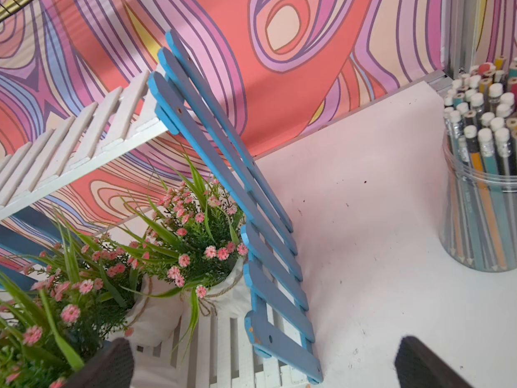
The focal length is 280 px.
How far is the pencil cup seen at (507, 187) beyond where the jaws currently end, along the gripper axis? [centimetres] A rough figure will do. Spell it out. twelve centimetres
How far left or right of the fingertips is the pencil cup seen at (507, 187)? [centimetres] A rough figure will do. Spell it out. right eighteen centimetres
